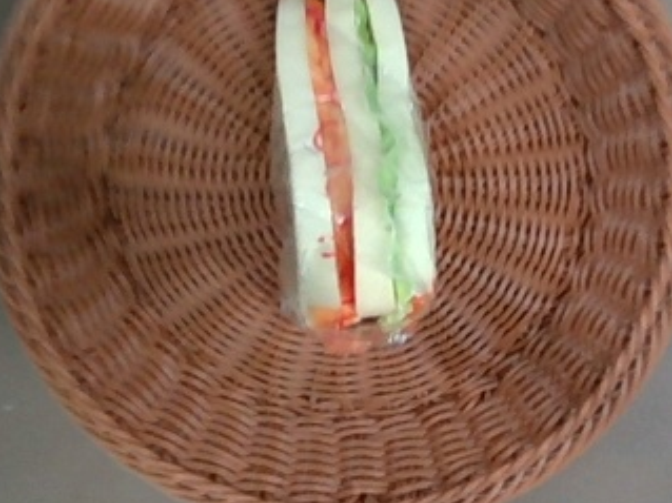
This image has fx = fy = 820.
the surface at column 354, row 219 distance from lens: 10.6 inches.
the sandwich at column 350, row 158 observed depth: 11.1 inches.
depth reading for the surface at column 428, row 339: 15.0 inches.
